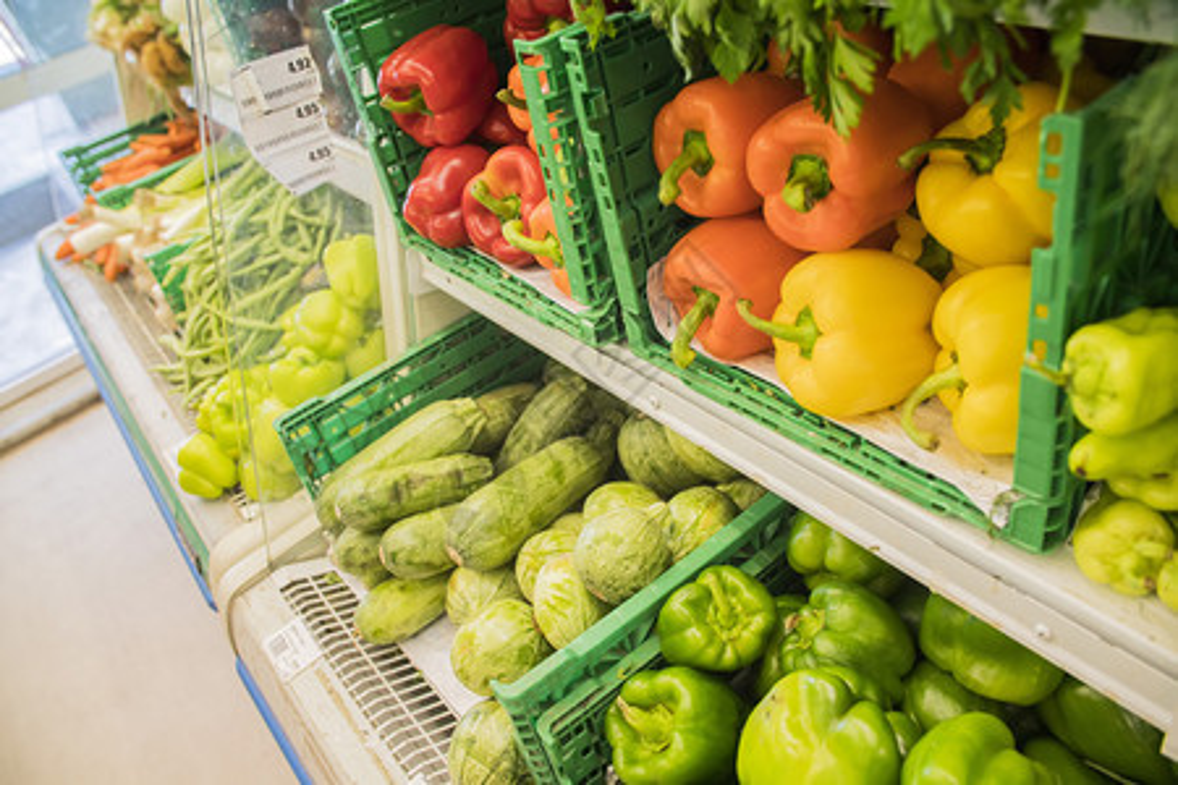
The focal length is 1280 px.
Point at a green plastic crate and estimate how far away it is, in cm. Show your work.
Pixel: (653, 234)
Edge pixels: (564, 40), (972, 522)
Apparent size = sqrt((972 - 564)^2 + (522 - 40)^2) = 631 px
Physical size ≈ 36.8 cm
Distance from the camera = focal length * physical size / apparent size = 1280 * 36.8 / 631 = 74.6 cm
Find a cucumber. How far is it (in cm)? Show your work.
Pixel: (407, 448)
Edge pixels: (315, 501), (477, 406)
Apparent size = sqrt((477 - 315)^2 + (501 - 406)^2) = 188 px
Physical size ≈ 15.2 cm
Distance from the camera = focal length * physical size / apparent size = 1280 * 15.2 / 188 = 103.5 cm
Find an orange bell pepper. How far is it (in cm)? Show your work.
Pixel: (836, 168)
Edge pixels: (765, 210), (928, 116)
Apparent size = sqrt((928 - 765)^2 + (210 - 116)^2) = 188 px
Physical size ≈ 9.9 cm
Distance from the camera = focal length * physical size / apparent size = 1280 * 9.9 / 188 = 67.4 cm
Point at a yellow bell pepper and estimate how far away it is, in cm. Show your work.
Pixel: (852, 331)
Edge pixels: (778, 367), (938, 286)
Apparent size = sqrt((938 - 778)^2 + (367 - 286)^2) = 179 px
Physical size ≈ 9.5 cm
Distance from the camera = focal length * physical size / apparent size = 1280 * 9.5 / 179 = 67.9 cm
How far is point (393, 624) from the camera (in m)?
0.991
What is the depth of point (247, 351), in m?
1.126
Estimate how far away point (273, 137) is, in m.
0.974
